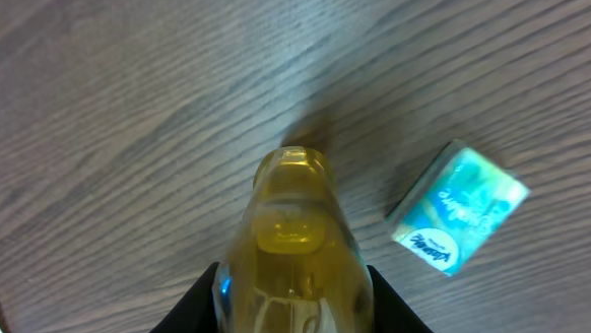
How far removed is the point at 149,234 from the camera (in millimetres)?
262

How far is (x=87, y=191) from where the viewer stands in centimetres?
25.9

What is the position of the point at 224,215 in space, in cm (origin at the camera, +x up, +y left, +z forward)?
(-3.7, 5.3, 25.0)

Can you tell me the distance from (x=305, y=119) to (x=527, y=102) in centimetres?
14.3

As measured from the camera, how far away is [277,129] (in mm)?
227

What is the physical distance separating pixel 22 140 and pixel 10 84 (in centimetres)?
4.2

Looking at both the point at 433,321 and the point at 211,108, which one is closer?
the point at 211,108

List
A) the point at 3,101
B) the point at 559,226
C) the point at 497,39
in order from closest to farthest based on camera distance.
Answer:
1. the point at 497,39
2. the point at 559,226
3. the point at 3,101

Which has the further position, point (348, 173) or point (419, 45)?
point (348, 173)

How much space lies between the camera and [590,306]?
0.767 ft

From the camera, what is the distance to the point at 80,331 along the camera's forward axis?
29.7 centimetres

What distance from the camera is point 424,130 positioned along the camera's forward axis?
0.707 ft

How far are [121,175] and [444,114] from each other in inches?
9.29

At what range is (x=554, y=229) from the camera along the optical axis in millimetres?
222

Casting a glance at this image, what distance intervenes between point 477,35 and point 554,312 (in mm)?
209

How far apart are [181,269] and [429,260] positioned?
188 mm

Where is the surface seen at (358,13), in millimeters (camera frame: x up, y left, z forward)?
(95, -40, 202)

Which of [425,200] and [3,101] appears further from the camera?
[3,101]

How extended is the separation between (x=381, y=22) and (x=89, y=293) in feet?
1.03

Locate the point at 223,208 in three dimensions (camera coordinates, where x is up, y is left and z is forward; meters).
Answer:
(-0.031, 0.053, 0.248)

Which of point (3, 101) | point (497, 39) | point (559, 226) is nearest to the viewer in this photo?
point (497, 39)

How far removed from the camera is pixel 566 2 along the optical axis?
7.33 inches

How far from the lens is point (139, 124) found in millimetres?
239
